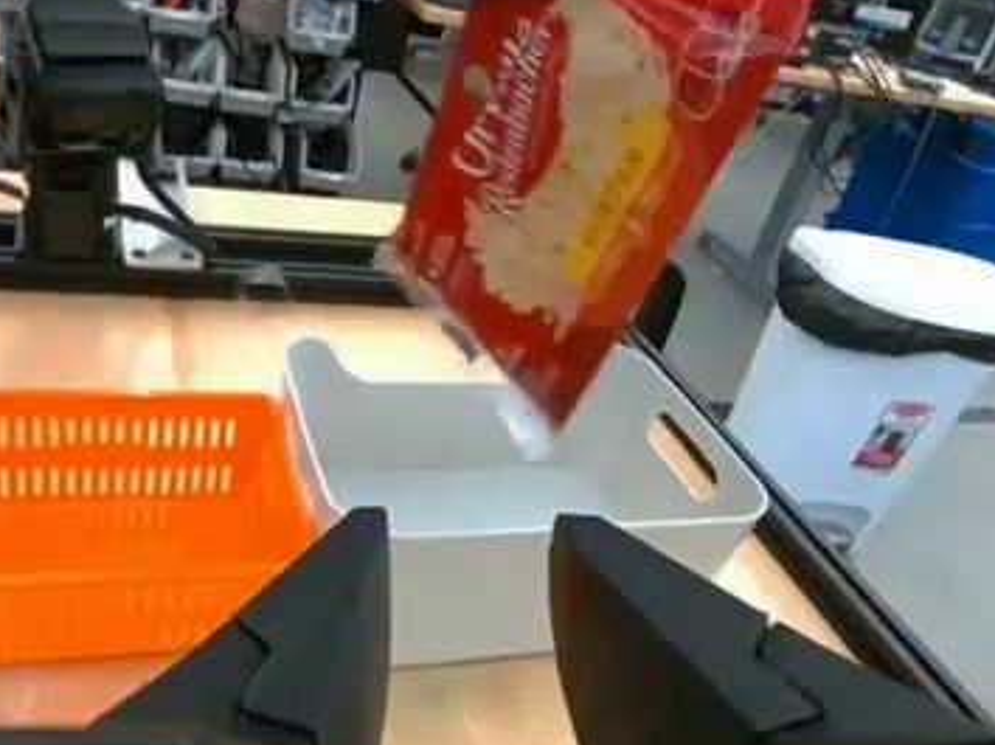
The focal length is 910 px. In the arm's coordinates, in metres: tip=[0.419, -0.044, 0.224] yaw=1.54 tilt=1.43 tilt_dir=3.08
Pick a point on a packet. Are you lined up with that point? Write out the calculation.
Packet: pixel (602, 144)
Spot straight below the gripper: below the image
Offset right in the image ~ 0.050 m
Offset up in the image ~ 0.167 m
Image right, in the arm's axes = (cos(yaw), sin(yaw)) = (cos(1.54), sin(1.54)) = (0.031, 1.000)
Image up, in the arm's axes = (-sin(yaw), cos(yaw)) = (-1.000, 0.031)
Move = offset right * image right + offset up * image up = 0.050 * (0.031, 1.000) + 0.167 * (-1.000, 0.031) = (-0.165, 0.055) m
Goal = tip + move = (0.419, -0.044) + (-0.165, 0.055) = (0.254, 0.011) m
Length of the move = sqrt((-0.165)**2 + 0.055**2) = 0.174 m
Lined up (within 0.02 m)? 0.174 >= 0.02, so no
